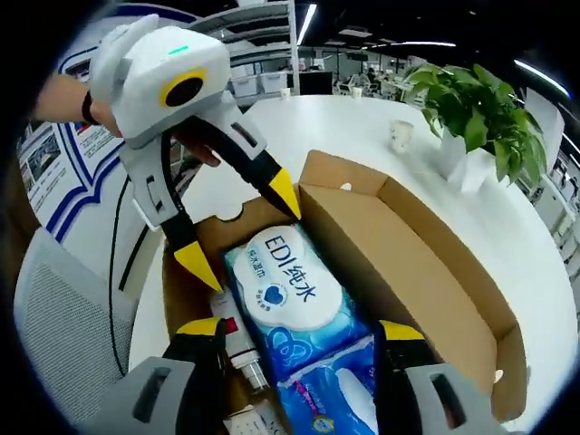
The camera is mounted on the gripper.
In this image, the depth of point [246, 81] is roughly 1411 mm.
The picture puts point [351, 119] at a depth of 641 mm.
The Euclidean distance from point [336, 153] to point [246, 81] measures 1772 mm.
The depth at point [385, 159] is 408 mm.
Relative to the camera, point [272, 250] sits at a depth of 171 mm.
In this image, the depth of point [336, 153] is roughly 424 mm.
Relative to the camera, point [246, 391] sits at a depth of 128 mm.
